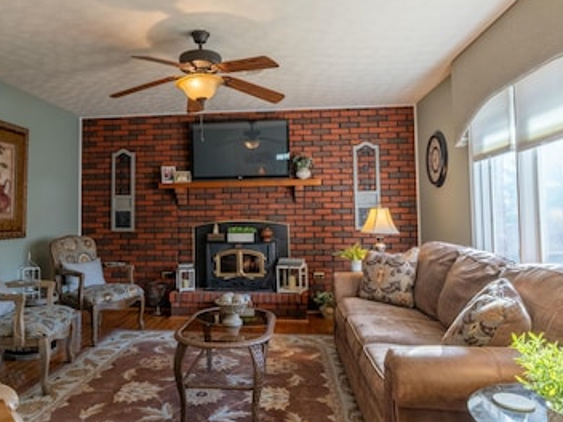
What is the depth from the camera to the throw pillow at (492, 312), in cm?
176.8
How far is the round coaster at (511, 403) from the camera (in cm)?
134.5
